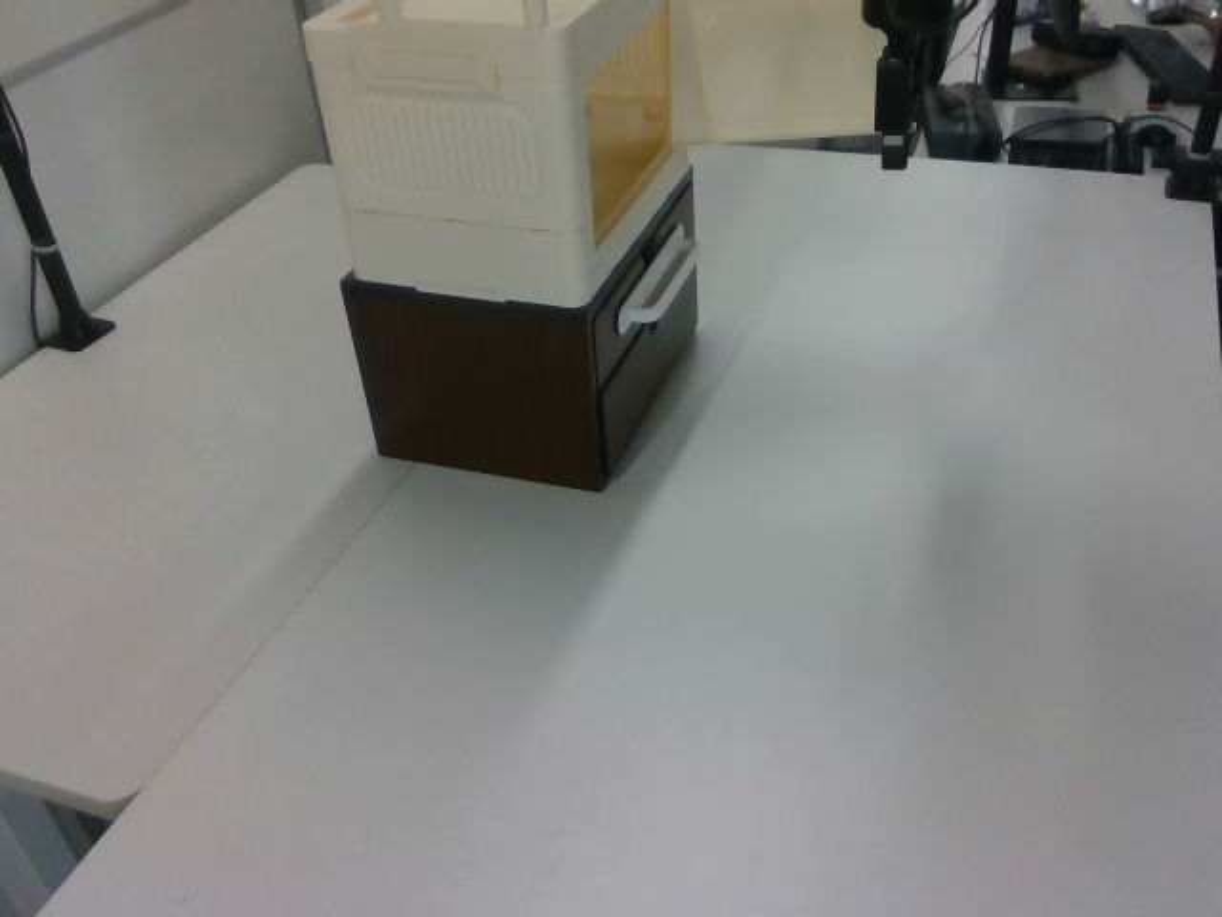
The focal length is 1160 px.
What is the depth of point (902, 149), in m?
1.012
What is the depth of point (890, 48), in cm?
96.9
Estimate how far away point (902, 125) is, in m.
0.971
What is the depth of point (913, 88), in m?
0.984
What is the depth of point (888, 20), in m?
0.955
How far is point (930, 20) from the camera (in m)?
0.953
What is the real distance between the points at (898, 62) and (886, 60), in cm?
1.0
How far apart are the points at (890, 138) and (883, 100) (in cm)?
4.7
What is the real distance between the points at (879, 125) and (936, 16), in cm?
9.5
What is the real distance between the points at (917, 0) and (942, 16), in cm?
3.1
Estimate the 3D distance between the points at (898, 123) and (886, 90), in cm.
2.9
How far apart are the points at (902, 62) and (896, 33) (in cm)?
3.1
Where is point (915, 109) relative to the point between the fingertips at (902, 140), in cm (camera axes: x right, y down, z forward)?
1.8, -3.4, 2.2
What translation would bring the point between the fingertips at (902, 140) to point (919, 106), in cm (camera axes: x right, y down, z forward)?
2.0, -3.7, 1.8
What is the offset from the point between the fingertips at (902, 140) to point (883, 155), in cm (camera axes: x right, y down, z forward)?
-2.6, 2.3, -3.7
